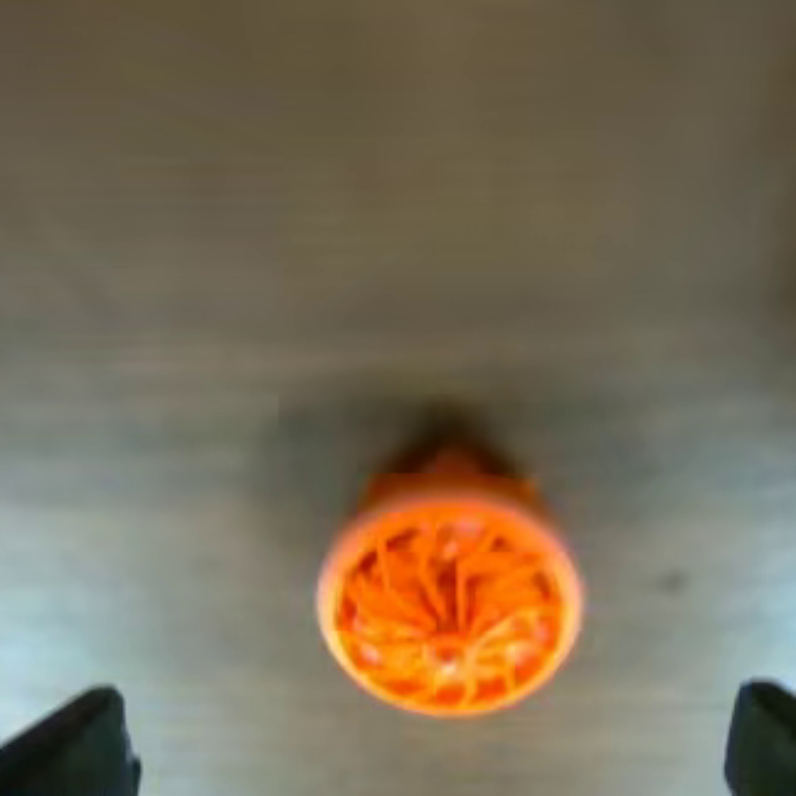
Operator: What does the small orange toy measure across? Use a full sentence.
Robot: To grasp the small orange toy, the gripper must open about 4.9 cm.
